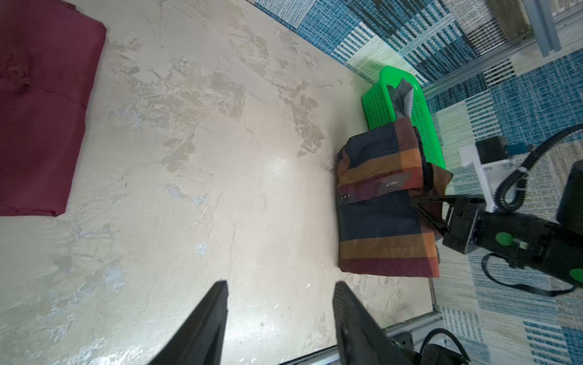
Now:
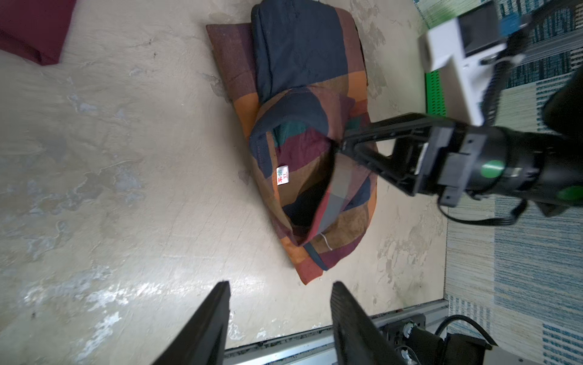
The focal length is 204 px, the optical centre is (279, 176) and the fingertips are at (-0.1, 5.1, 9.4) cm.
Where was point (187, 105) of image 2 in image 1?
[152, 210]
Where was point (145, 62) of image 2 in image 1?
[120, 191]
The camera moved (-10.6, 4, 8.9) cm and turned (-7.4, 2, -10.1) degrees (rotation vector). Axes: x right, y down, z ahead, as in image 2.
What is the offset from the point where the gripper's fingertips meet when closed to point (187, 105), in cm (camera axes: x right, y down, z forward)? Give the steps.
In image 1: (152, 210)
Lens distortion: small, but non-square pixels can throw off triangulation
Depth ≈ 20.4 cm
Right of the camera ≈ -9.2 cm
Down from the camera ≈ -6.7 cm
Offset = (right, down, depth) - fingertips = (-9.2, -6.7, 20.4) - (-0.1, 5.1, 9.4) = (-9.1, -11.8, 11.0) cm
Would closing now pinch that exact spot? no
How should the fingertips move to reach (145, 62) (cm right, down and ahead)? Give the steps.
In image 1: (120, 191)
Lens distortion: small, but non-square pixels can throw off triangulation
Depth ≈ 18.4 cm
Right of the camera ≈ -12.1 cm
Down from the camera ≈ -9.6 cm
Offset = (right, down, depth) - fingertips = (-12.1, -9.6, 18.4) - (-0.1, 5.1, 9.4) = (-12.0, -14.7, 9.0) cm
Would closing now pinch that exact spot? no
